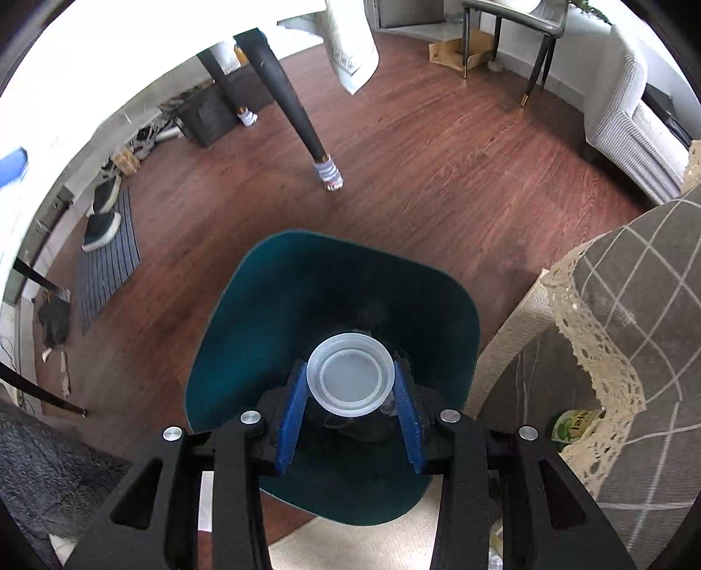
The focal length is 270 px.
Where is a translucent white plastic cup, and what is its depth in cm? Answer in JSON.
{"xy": [350, 374], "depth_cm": 12.7}
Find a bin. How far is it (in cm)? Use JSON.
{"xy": [272, 280], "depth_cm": 28.8}
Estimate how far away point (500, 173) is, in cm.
59.7
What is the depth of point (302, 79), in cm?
92.1
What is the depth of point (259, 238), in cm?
60.0
